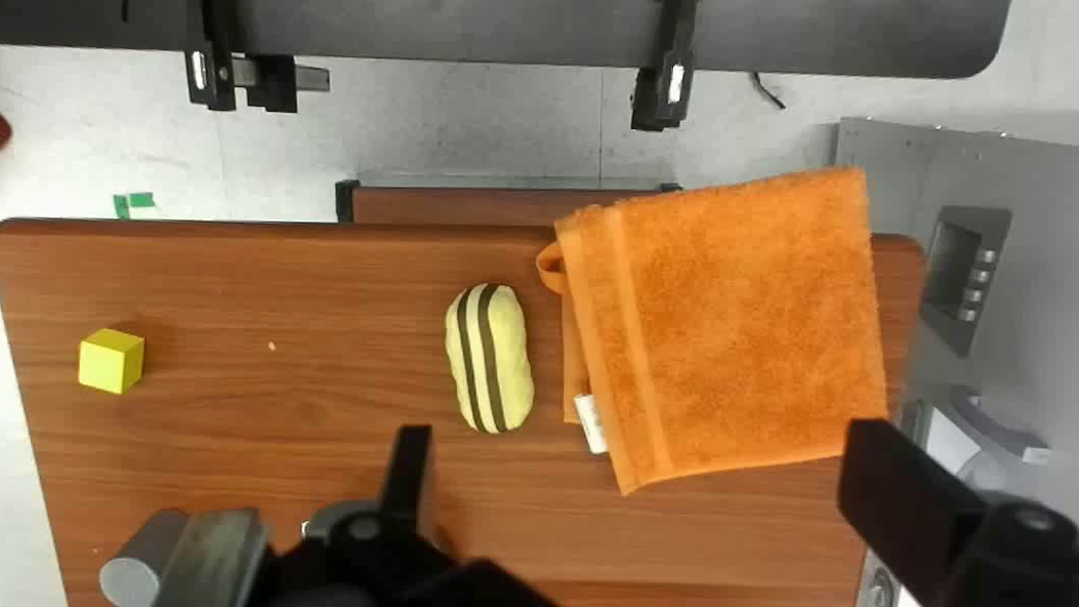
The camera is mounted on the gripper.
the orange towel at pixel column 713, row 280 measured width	18 centimetres.
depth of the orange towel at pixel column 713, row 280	43 centimetres.
